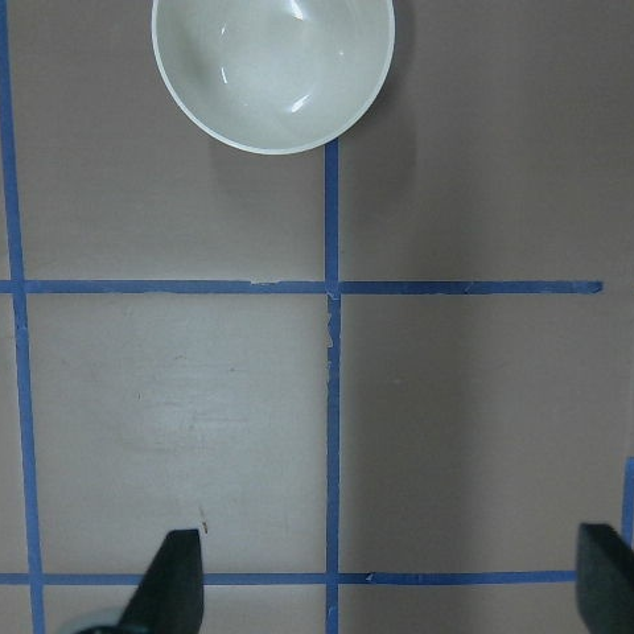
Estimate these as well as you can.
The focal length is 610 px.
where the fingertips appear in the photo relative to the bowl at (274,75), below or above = below
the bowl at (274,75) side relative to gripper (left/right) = left
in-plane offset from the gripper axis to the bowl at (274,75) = 6 centimetres to the left and 20 centimetres up
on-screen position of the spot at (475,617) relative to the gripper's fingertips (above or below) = below
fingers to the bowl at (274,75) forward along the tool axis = 31 centimetres
